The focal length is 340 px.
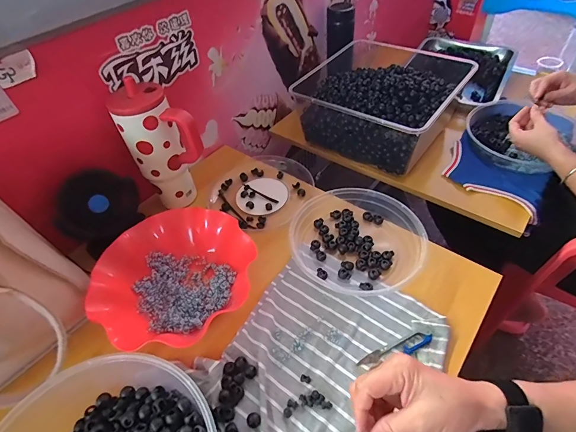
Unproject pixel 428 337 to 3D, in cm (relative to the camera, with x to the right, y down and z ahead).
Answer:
(18.0, 15.5, 43.1)

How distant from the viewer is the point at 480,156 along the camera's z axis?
712mm

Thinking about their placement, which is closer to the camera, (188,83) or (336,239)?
(336,239)

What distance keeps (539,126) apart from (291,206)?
1.636ft

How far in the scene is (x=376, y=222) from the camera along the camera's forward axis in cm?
57.6

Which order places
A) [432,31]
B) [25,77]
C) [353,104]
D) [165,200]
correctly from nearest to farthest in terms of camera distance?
[25,77]
[165,200]
[353,104]
[432,31]

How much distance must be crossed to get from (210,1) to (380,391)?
658 mm

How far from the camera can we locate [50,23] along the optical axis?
1.100 m

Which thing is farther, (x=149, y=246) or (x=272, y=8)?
(x=272, y=8)

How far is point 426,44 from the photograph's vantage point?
3.620 ft

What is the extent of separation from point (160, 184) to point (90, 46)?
226mm

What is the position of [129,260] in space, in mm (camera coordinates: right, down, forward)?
(-248, 69, 527)

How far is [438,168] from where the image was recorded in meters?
0.842

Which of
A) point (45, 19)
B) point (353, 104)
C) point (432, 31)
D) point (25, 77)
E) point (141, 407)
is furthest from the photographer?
point (432, 31)

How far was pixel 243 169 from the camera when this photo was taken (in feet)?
2.299

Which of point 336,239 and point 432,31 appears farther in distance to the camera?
point 432,31

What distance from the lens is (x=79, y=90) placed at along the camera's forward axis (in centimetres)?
49.8

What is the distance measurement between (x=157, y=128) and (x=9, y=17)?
38.26 inches

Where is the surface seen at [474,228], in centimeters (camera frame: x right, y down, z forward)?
(41.2, 2.8, 74.0)

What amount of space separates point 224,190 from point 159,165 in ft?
0.457

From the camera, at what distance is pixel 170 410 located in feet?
1.175

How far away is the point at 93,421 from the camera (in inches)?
14.24

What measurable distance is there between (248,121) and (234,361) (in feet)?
1.861
